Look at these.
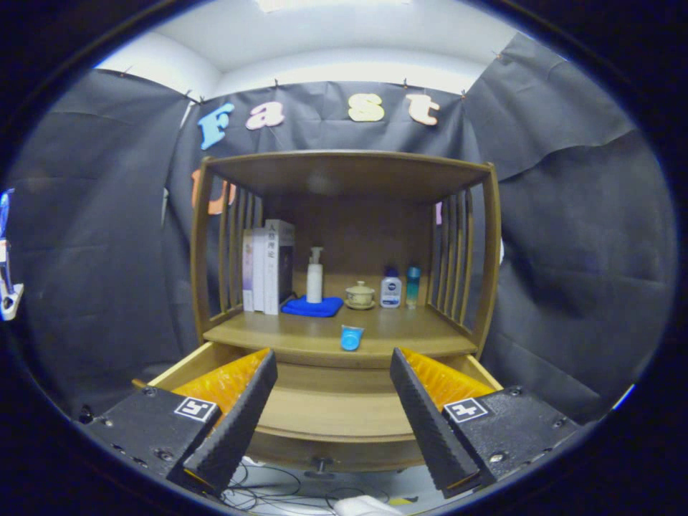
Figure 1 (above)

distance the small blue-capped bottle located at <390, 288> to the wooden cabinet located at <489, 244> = 359 mm
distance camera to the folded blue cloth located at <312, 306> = 587 mm
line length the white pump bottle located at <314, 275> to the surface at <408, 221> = 337 mm
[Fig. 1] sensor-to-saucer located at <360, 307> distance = 627 mm
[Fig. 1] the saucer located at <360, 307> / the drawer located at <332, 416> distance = 365 mm
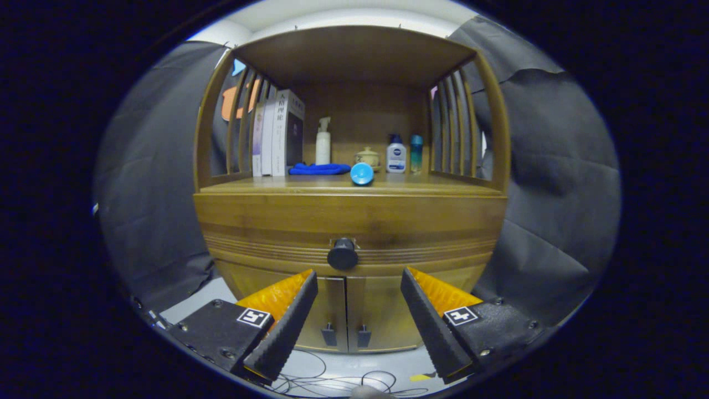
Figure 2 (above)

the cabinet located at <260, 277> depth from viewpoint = 246 mm
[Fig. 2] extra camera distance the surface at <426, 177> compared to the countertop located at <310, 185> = 167 mm
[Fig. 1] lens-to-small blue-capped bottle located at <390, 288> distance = 659 mm
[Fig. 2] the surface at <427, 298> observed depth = 95 mm
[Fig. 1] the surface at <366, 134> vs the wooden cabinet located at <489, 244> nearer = the wooden cabinet located at <489, 244>
